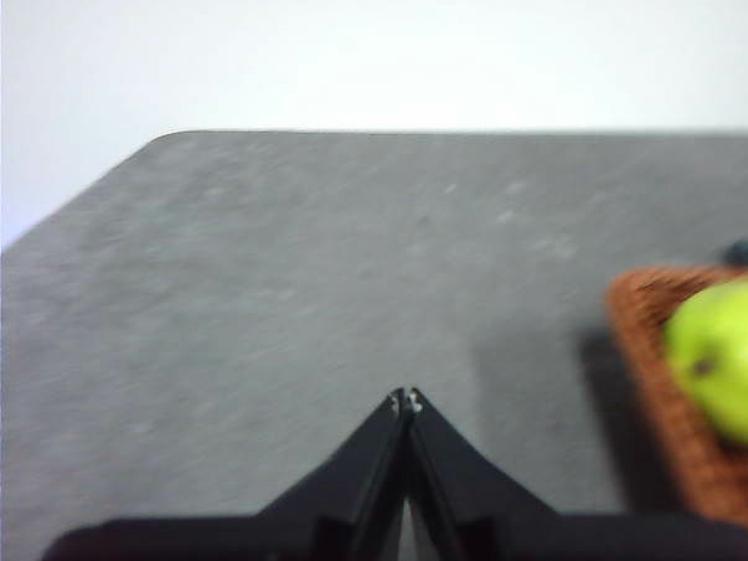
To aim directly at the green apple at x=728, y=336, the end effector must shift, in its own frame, down.
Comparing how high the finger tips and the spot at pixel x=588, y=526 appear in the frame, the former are higher.
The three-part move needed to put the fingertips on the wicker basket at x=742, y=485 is 147 mm right, 93 mm down and 87 mm forward.
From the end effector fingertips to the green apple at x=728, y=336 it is 172 mm.
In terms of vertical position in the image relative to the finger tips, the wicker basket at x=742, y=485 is further down.
